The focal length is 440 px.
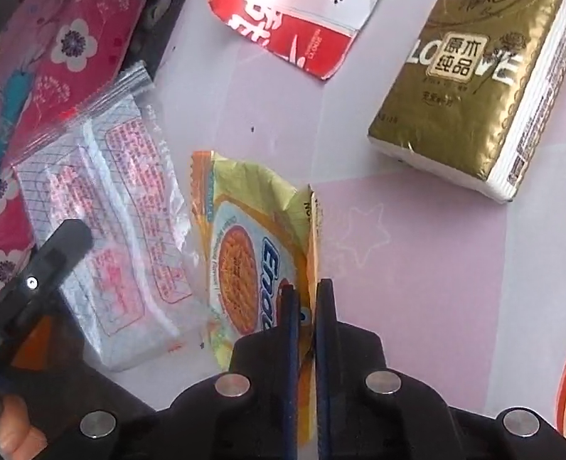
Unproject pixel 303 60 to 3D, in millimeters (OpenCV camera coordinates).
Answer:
(11, -99, 243)

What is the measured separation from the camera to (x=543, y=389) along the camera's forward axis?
0.113m

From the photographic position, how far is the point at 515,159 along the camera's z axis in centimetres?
12.7

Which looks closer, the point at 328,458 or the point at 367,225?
the point at 328,458

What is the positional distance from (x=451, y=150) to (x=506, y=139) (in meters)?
0.018

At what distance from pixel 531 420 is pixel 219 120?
0.270 meters

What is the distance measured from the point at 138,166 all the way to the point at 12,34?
2690mm

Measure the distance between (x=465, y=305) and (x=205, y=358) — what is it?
15.3cm

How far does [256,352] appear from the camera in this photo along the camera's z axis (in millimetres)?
100

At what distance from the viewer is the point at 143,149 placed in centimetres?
19.9

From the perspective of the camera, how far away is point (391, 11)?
0.672 ft

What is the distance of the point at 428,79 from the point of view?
14.2 centimetres

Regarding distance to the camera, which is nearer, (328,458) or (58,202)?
(328,458)

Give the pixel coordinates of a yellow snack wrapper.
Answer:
(250, 250)

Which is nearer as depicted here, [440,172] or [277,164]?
[440,172]

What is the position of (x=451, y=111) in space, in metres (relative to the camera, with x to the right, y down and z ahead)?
(0.055, -0.038, 0.131)

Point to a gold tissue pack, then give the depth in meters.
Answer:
(479, 79), 0.125 meters

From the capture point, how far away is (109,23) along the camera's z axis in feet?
6.009

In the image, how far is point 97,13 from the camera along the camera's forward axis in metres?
1.787
